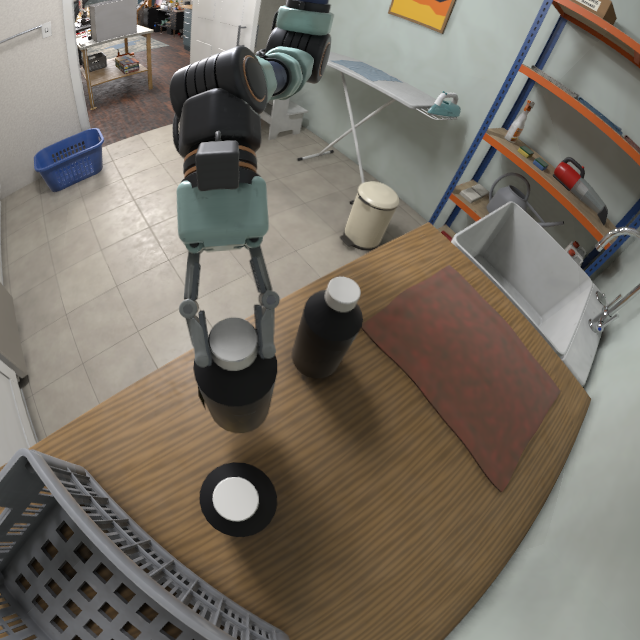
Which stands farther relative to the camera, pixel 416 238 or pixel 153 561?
pixel 416 238

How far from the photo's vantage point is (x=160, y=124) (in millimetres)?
2481

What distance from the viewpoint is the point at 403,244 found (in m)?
0.776

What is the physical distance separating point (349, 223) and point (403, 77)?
1.163 metres

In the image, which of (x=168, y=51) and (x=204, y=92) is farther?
(x=168, y=51)

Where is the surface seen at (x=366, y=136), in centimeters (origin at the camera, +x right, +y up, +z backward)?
(37.1, 146.3, -234.8)

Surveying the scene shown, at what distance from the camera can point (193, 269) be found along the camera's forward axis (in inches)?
9.64

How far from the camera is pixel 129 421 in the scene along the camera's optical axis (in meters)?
0.445

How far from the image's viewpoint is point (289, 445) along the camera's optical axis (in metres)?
0.483

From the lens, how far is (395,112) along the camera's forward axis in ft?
6.653

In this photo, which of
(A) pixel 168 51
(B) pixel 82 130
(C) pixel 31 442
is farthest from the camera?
(A) pixel 168 51

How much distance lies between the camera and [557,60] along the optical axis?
1030 millimetres

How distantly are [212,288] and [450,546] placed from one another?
61.19 inches

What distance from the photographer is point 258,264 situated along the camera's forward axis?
0.260 metres

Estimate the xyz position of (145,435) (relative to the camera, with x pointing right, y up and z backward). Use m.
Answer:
(-0.269, -0.178, -0.441)

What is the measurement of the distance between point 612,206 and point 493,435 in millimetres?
1650

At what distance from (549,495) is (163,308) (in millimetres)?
1691

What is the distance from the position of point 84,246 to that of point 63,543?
1870mm

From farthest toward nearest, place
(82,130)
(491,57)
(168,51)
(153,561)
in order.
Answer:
(168,51) → (82,130) → (491,57) → (153,561)

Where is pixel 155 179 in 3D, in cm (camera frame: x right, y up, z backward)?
(-118.9, 101.6, -204.4)

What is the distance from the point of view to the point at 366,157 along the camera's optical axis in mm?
2468

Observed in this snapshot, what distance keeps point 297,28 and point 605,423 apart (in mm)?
965

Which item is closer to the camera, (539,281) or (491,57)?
(539,281)
